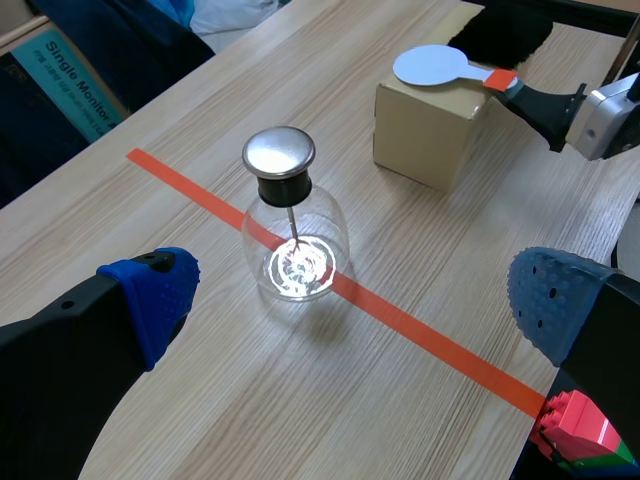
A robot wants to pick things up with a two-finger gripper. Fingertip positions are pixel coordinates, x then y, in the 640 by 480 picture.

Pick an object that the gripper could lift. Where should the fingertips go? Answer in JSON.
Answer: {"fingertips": [[238, 191], [333, 168]]}

